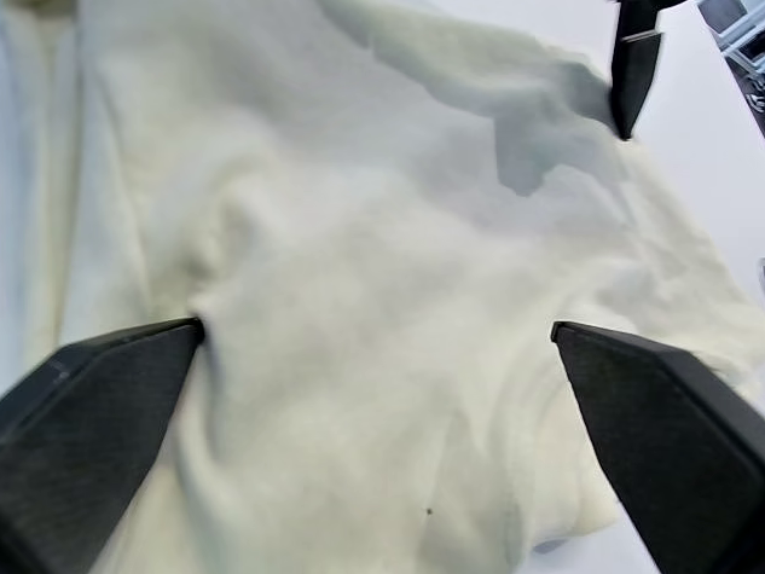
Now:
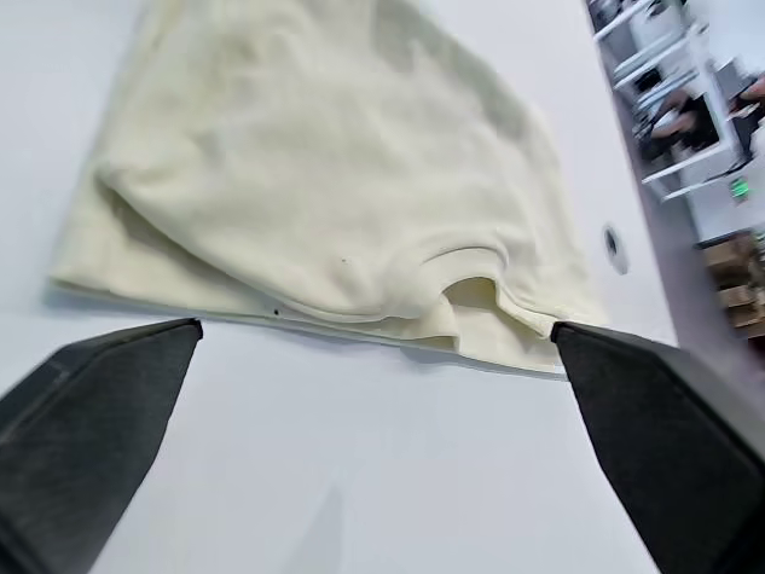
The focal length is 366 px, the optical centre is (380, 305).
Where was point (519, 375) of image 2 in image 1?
hidden
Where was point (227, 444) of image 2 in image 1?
out of view
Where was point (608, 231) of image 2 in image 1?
[762, 262]
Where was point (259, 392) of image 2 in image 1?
out of view
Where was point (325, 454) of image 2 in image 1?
out of view
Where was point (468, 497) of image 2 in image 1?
out of view
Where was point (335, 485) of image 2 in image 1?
out of view
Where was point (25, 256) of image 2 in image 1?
out of view
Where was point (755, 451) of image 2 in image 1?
on the gripper
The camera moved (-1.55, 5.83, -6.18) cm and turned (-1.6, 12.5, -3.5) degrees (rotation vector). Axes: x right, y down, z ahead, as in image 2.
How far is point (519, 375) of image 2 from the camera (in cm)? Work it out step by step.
Same point in image 1: hidden, so can't triangulate
Depth ~ 25.3 cm
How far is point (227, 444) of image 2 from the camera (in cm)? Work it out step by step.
Same point in image 1: out of view, so can't triangulate
Depth ~ 12.8 cm
